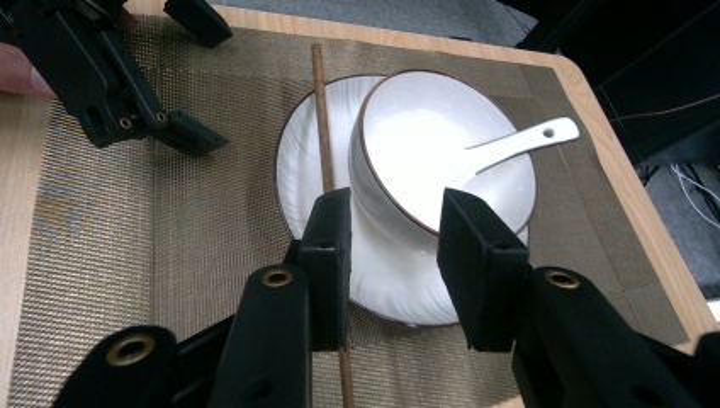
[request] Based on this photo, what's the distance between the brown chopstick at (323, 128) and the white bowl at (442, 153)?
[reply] 7.7 centimetres
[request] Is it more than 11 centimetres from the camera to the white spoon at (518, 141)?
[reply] yes
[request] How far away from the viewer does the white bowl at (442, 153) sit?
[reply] 23.4 centimetres
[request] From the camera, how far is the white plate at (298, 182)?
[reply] 23.3 centimetres
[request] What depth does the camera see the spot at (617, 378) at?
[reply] 5.0 centimetres
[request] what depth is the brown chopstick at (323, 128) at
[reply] 23.5 centimetres
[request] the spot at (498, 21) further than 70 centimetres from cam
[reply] yes
